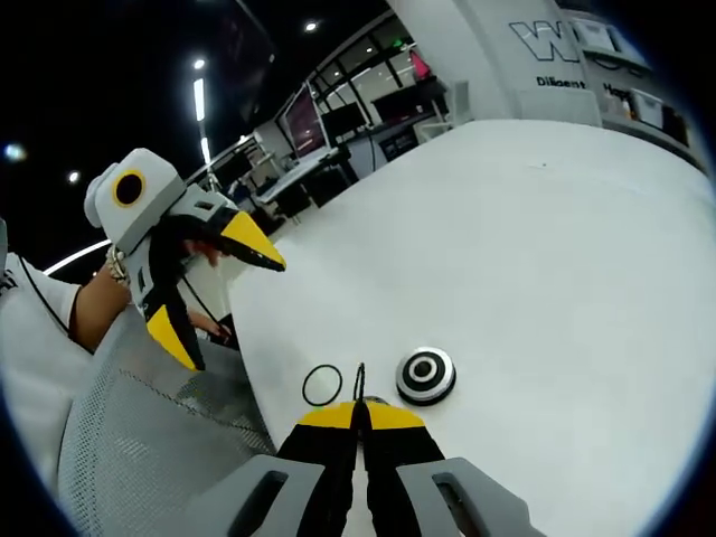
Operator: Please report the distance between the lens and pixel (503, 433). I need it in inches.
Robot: 4.3 inches
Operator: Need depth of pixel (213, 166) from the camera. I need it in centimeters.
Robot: 416.8 centimeters
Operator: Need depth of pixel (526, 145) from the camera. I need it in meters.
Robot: 0.400 meters
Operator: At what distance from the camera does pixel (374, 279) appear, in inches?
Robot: 11.1 inches
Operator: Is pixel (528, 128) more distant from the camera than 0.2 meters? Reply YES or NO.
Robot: YES
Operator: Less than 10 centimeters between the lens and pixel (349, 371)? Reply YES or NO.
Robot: NO
